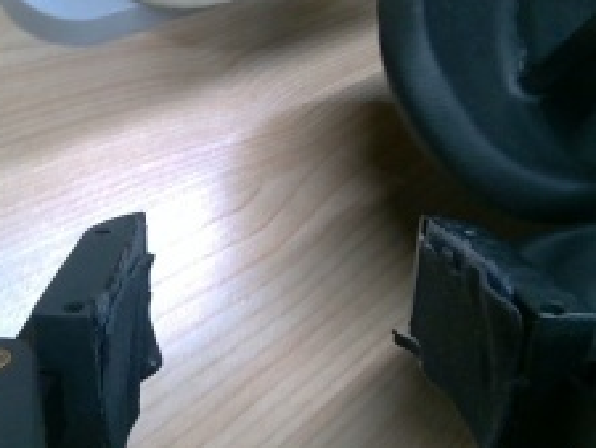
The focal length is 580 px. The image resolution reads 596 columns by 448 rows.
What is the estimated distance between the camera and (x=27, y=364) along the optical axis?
66 millimetres

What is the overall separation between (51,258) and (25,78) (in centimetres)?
6.4

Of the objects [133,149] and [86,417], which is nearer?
[86,417]

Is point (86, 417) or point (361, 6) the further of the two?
point (361, 6)

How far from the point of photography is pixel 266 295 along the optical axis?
18.7cm

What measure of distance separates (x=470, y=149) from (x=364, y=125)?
73 mm

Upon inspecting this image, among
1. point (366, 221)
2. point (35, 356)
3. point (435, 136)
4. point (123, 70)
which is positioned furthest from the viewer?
point (366, 221)

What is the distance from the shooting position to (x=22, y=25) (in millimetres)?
187

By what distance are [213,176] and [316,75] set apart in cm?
7.4

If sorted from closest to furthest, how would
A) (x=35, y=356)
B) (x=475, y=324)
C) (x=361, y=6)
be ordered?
(x=35, y=356) → (x=475, y=324) → (x=361, y=6)

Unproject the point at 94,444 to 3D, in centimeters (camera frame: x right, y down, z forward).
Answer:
(-2.8, 3.0, 7.4)

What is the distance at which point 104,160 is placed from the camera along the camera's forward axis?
7.14 inches

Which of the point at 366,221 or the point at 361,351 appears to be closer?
the point at 361,351

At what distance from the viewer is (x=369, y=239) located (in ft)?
0.716

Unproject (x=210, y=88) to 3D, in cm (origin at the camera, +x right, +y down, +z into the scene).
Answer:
(-3.3, -5.0, 21.5)

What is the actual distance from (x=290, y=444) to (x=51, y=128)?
4.84 inches

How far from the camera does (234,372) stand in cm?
17.0

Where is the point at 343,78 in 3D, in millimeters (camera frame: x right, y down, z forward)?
(18, -62, 252)

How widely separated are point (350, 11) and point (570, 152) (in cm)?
12.5

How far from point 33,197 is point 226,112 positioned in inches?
3.11

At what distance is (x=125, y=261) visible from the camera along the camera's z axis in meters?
0.089

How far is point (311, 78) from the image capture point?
0.796 feet

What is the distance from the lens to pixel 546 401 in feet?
0.261
